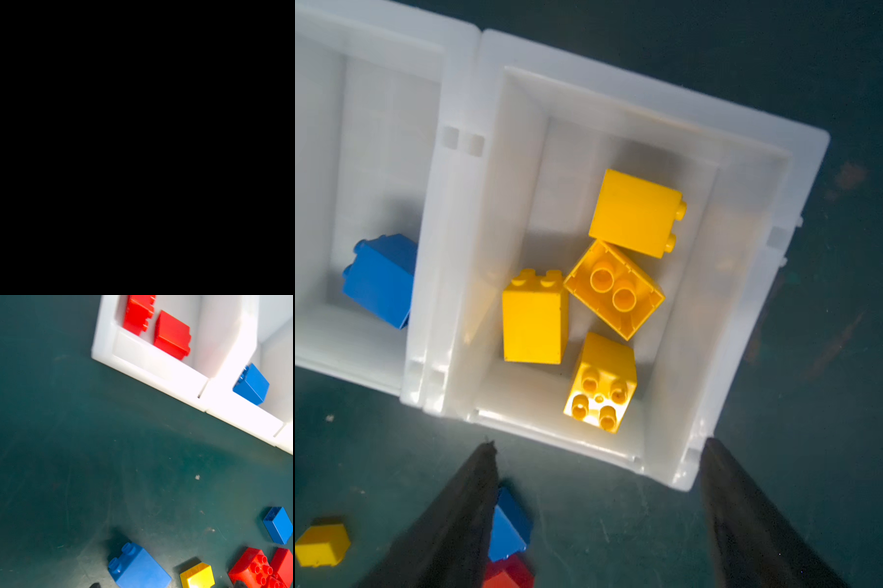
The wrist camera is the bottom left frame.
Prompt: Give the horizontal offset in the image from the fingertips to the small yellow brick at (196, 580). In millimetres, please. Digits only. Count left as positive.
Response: -29

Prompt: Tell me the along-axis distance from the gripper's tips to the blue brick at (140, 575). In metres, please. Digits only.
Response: 0.037

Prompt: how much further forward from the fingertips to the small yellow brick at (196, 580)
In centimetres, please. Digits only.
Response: 6.1

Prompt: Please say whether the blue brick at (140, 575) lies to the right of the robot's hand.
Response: no

